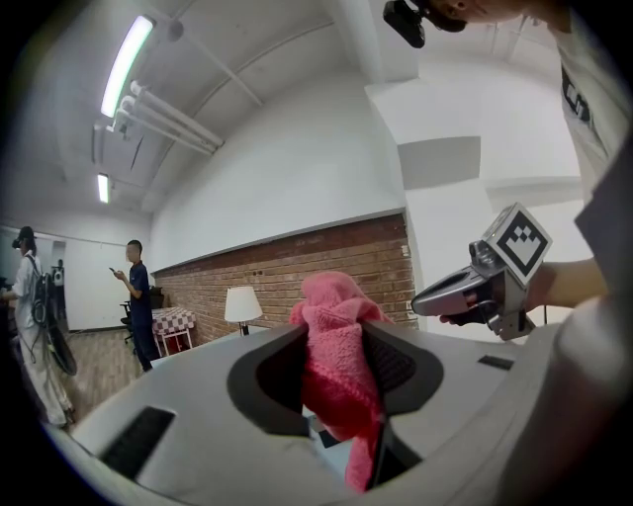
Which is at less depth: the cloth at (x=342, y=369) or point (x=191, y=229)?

The cloth at (x=342, y=369), it seems.

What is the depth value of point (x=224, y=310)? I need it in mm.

That's 1236 millimetres.

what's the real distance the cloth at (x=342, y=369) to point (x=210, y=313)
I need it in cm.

My estimate is 188.8 centimetres.

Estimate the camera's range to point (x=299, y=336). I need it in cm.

Somewhere near 8.6 centimetres.

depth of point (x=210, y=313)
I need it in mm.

Close to 1325 millimetres.

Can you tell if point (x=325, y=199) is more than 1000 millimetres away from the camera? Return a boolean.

false

